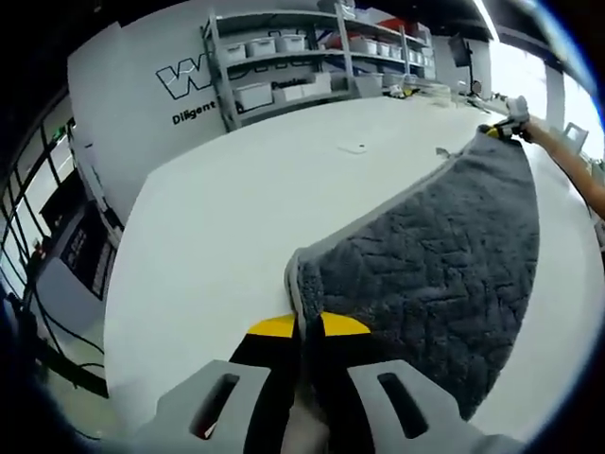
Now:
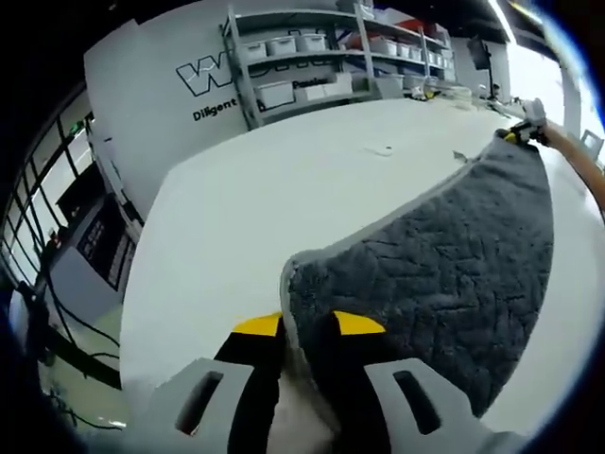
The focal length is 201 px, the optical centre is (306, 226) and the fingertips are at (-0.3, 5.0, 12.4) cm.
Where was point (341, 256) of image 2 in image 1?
[329, 254]
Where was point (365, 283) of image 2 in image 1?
[352, 281]
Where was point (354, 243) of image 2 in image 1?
[339, 241]
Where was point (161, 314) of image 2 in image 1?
[146, 319]
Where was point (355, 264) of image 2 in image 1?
[342, 262]
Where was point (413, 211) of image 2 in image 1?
[397, 206]
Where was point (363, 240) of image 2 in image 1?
[348, 237]
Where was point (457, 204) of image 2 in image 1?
[440, 199]
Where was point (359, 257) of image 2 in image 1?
[345, 255]
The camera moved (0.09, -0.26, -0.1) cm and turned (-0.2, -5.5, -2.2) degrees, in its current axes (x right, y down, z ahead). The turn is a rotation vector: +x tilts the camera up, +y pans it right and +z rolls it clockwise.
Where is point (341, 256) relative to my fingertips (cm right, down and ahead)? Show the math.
Same point in image 1: (329, 254)
Lens distortion: small
Corrected for the turn = (329, 254) rotated by (0.2, 5.5, 2.2) degrees = (348, 255)
Shift in x = 348 - 341 = 7 px, too small to triangulate
Depth: about 15.1 cm
Right of the camera = (x - centre x) * depth / focal length = (341 - 306) * 15.1 / 201 = 2.6 cm
Down from the camera = (y - centre y) * depth / focal length = (256 - 226) * 15.1 / 201 = 2.3 cm
Offset = (right, down, depth) - fingertips = (2.6, 2.3, 15.1) - (-0.3, 5.0, 12.4) = (2.9, -2.7, 2.7) cm
Between the fingers? no
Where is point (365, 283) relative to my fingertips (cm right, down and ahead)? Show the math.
Same point in image 1: (352, 281)
Lens distortion: small
Corrected for the turn = (352, 281) rotated by (0.2, 5.5, 2.2) degrees = (371, 284)
Shift in x = 371 - 365 = 6 px, too small to triangulate
Depth: about 13.3 cm
Right of the camera: about 4.1 cm
Down from the camera: about 4.0 cm
Offset = (right, down, depth) - fingertips = (4.1, 4.0, 13.3) - (-0.3, 5.0, 12.4) = (4.4, -1.0, 0.9) cm
Between the fingers? maybe
